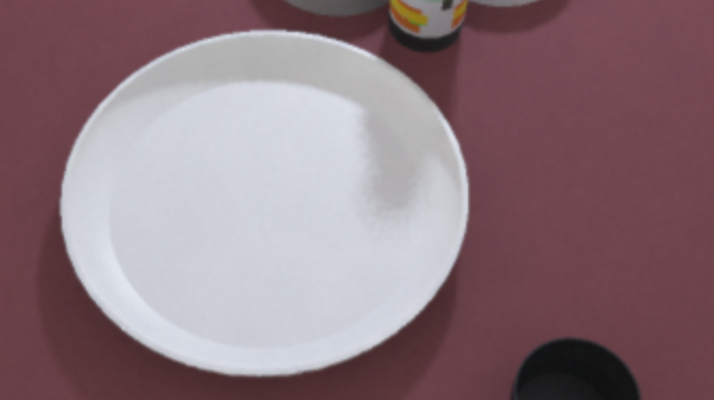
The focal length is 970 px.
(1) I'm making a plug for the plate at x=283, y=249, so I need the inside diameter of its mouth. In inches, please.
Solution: 9.2 inches.
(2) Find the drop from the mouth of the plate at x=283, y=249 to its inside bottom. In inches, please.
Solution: 0.8 inches.
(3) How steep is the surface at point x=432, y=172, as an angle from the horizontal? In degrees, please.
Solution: 30°.
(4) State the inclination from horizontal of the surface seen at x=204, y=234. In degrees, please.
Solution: 0°.
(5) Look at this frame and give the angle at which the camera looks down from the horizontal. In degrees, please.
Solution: 58°.
